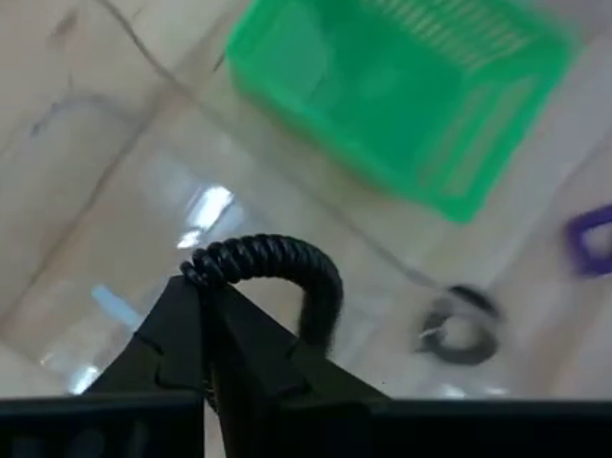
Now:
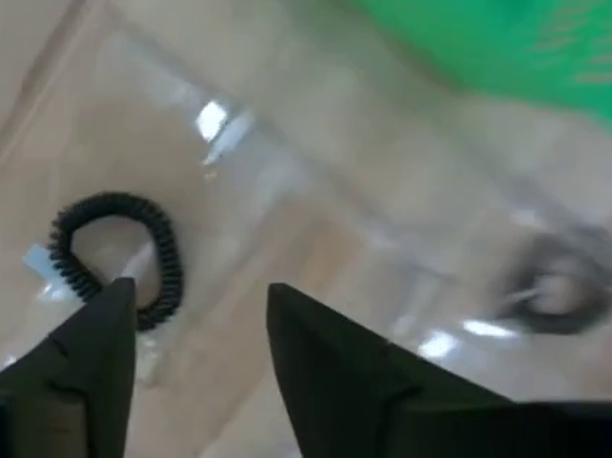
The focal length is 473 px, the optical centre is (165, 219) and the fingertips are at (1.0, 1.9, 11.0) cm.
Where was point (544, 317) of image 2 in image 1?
[451, 352]
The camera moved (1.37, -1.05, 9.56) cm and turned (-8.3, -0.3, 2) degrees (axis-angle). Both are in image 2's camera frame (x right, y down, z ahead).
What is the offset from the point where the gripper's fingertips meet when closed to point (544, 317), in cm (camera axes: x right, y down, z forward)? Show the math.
Same point in image 1: (451, 352)
Lens distortion: small
With the camera's turn undone = (451, 352) rotated by (8.3, 0.3, -2) degrees = (450, 271)
Parallax in x = 450 - 544 = -94 px
Pixels from centre = 450 - 165 = 285 px
Depth = (focal length * move right - pixels from centre * move ahead) / parallax = (473 * 1.37 - 285 * 9.56) / (-94) = (648.01 - 2724.6) / (-94) = -2076.59 / (-94) = 22.1 cm
Right of the camera: about 18.0 cm
Down from the camera: about 4.6 cm
Offset = (right, down, depth) - fingertips = (18.0, 4.6, 22.1) - (1.0, 1.9, 11.0) = (17.0, 2.7, 11.1) cm
Would closing now pinch that exact spot? no
